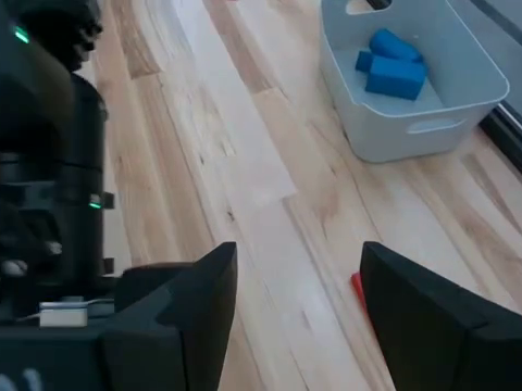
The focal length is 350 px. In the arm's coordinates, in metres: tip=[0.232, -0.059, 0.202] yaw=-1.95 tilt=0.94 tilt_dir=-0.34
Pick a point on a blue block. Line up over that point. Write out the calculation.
Blue block: pixel (396, 76)
Going straight down, the gripper lands at: (292, 362)
Gap right in the image: about 0.126 m
Gap up in the image: about 0.289 m
Image right, in the arm's axes = (cos(yaw), sin(yaw)) = (cos(-1.95), sin(-1.95)) = (-0.370, -0.929)
Image up, in the arm's axes = (-sin(yaw), cos(yaw)) = (0.929, -0.370)
Move = gap right * image right + gap up * image up = 0.126 * (-0.370, -0.929) + 0.289 * (0.929, -0.370) = (0.222, -0.224) m
Goal = tip + move = (0.232, -0.059) + (0.222, -0.224) = (0.454, -0.283) m
Distance to move = sqrt(0.222^2 + (-0.224)^2) = 0.315 m
Lined up before the move (within 0.02 m)? 0.315 >= 0.02, so no
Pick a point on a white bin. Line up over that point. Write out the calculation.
White bin: pixel (398, 128)
Going straight down, the gripper lands at: (292, 362)
Gap right in the image: about 0.102 m
Gap up in the image: about 0.185 m
Image right, in the arm's axes = (cos(yaw), sin(yaw)) = (cos(-1.95), sin(-1.95)) = (-0.370, -0.929)
Image up, in the arm's axes = (-sin(yaw), cos(yaw)) = (0.929, -0.370)
Move = gap right * image right + gap up * image up = 0.102 * (-0.370, -0.929) + 0.185 * (0.929, -0.370) = (0.134, -0.163) m
Goal = tip + move = (0.232, -0.059) + (0.134, -0.163) = (0.366, -0.222) m
Distance to move = sqrt(0.134^2 + (-0.163)^2) = 0.211 m
Lined up before the move (within 0.02 m)? 0.211 >= 0.02, so no
